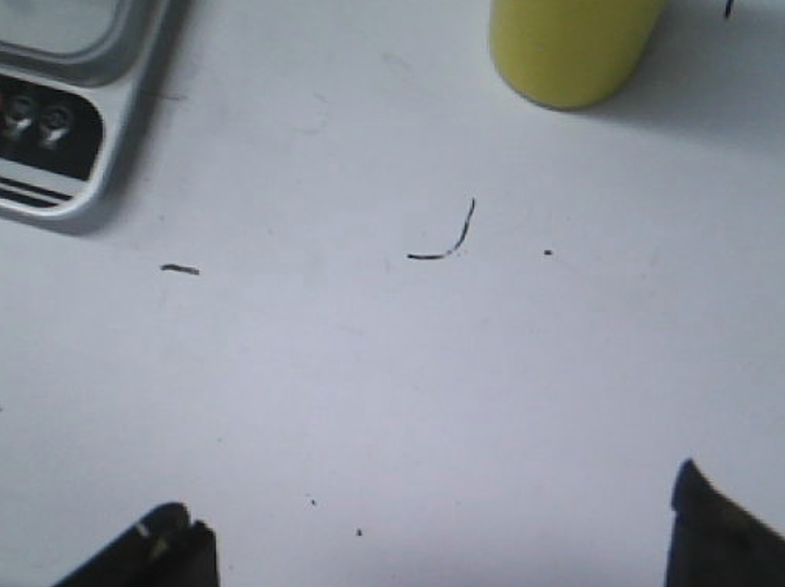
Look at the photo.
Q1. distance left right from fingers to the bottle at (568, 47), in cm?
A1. right by 4.7cm

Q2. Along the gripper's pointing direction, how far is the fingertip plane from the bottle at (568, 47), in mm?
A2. 197mm

